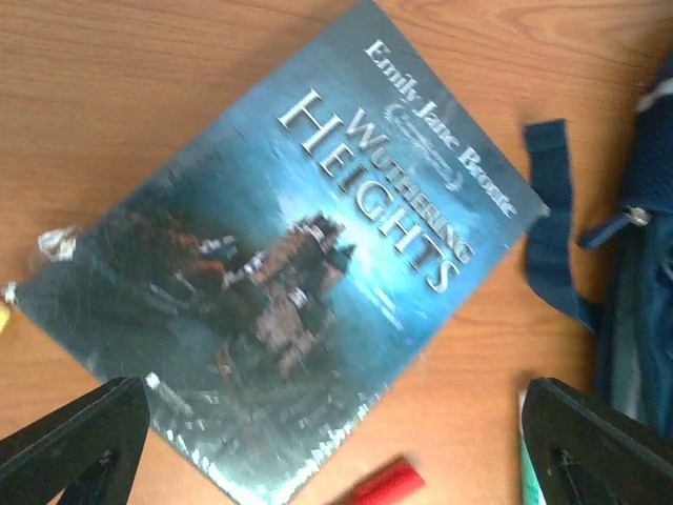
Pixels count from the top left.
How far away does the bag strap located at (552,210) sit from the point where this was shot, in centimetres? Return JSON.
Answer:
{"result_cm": 24.0}
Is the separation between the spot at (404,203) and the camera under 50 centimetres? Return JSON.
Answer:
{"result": true}
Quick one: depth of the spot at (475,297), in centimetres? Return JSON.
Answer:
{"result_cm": 23.6}
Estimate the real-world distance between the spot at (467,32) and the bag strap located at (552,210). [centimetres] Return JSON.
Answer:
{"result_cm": 11.7}
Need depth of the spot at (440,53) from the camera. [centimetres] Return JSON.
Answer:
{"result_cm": 23.6}
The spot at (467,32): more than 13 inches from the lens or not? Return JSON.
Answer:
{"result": false}
